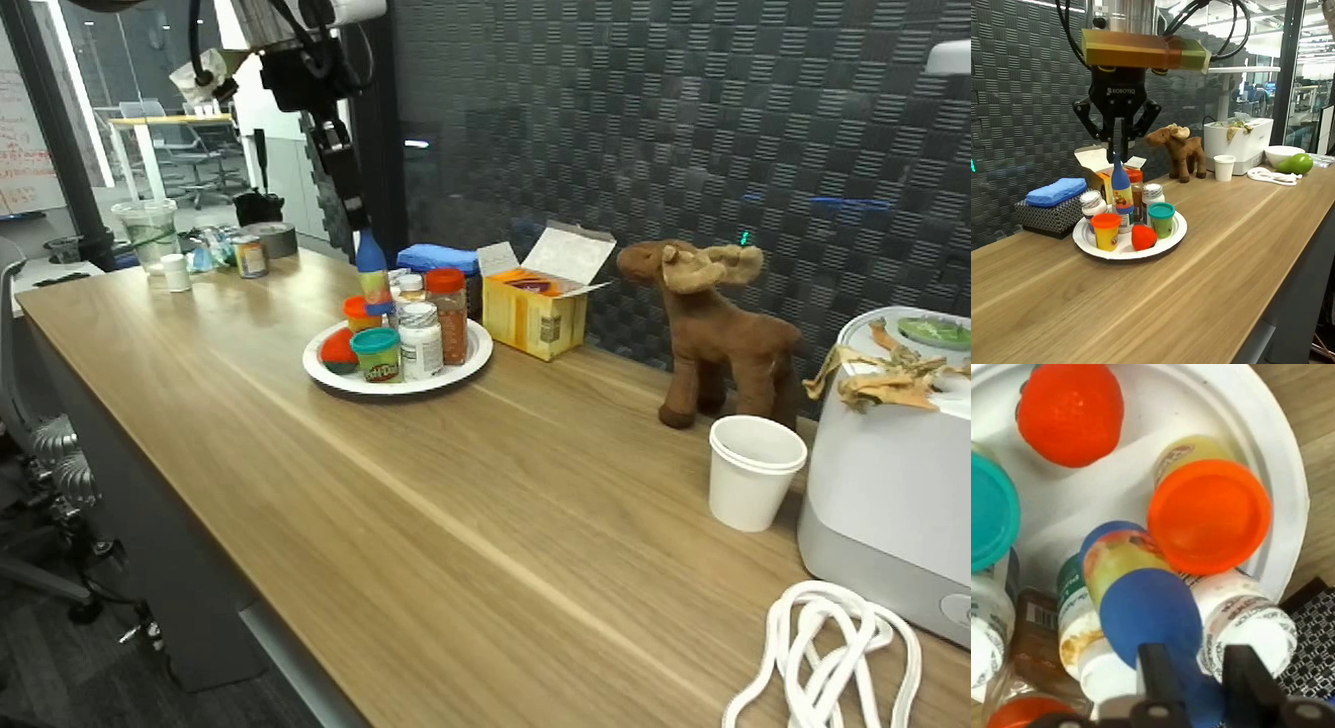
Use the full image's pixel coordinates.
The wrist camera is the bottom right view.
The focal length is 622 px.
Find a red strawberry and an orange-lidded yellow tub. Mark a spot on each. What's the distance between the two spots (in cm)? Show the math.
Red strawberry: pixel (1071, 411), depth ~ 24.7 cm
Orange-lidded yellow tub: pixel (1209, 516), depth ~ 26.2 cm
Gap in the image plane ~ 7.0 cm
Depth gap = 26.2 - 24.7 = 1.5 cm
Total distance = sqrt(gap in the image plane**2 + depth gap**2) = sqrt(7.0**2 + 1.5**2) = 7.2 cm
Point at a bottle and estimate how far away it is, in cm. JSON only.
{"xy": [1146, 607], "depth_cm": 19.3}
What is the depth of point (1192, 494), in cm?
25.7
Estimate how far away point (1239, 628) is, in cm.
25.6
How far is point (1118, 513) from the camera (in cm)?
31.5
